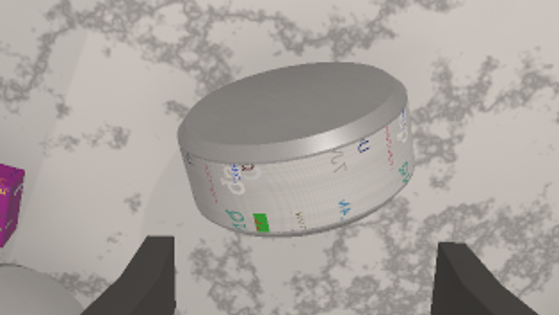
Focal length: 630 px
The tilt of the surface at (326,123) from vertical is 1°.
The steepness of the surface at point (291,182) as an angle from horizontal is 1°.
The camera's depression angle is 64°.
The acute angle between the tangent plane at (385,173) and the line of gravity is 46°.
